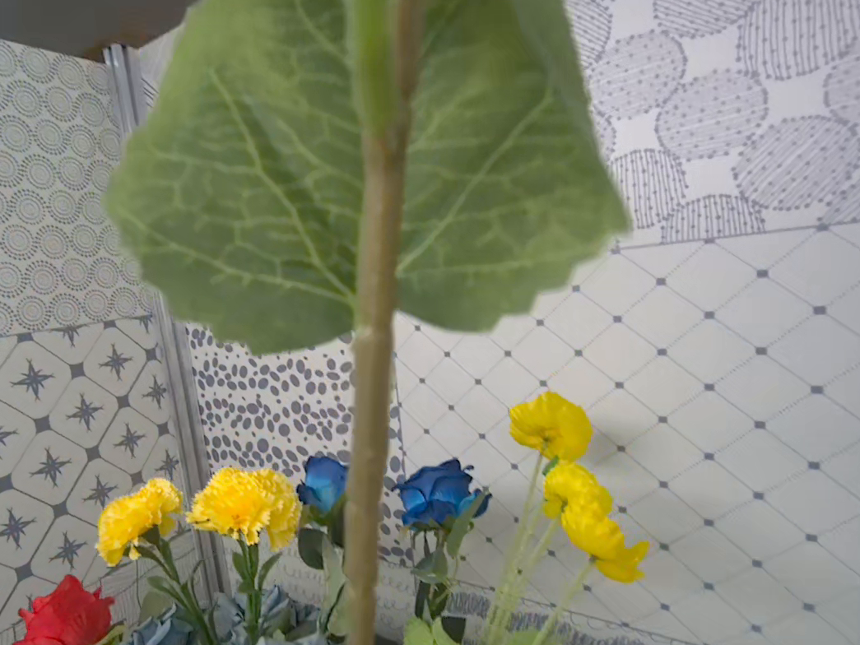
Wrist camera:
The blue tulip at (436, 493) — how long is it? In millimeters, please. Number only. 61
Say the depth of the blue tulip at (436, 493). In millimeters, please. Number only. 419
